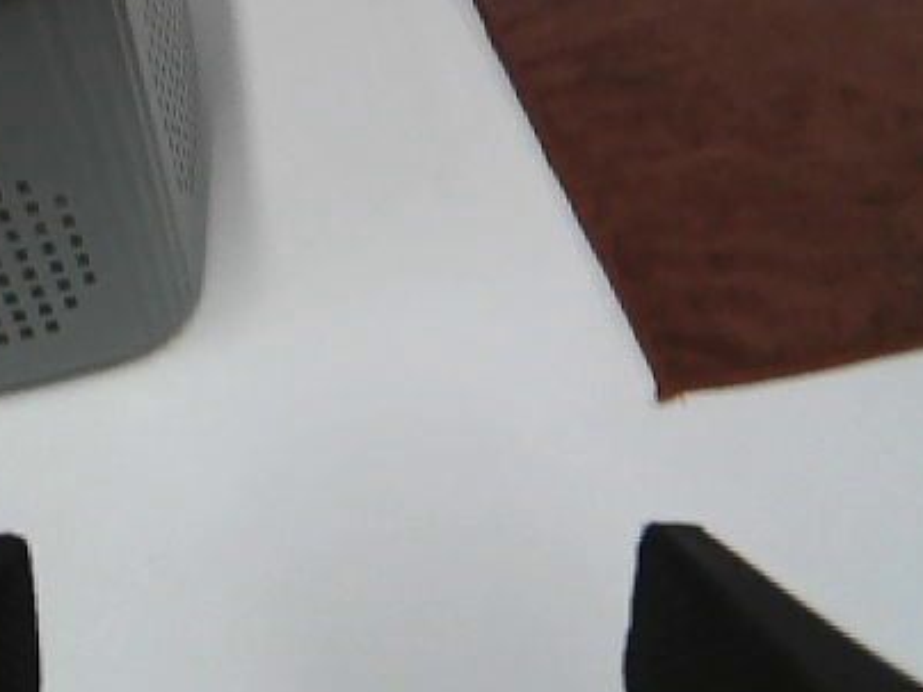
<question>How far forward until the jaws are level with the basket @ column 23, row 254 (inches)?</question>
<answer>12.1 inches</answer>
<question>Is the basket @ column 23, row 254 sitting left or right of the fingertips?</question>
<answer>left</answer>
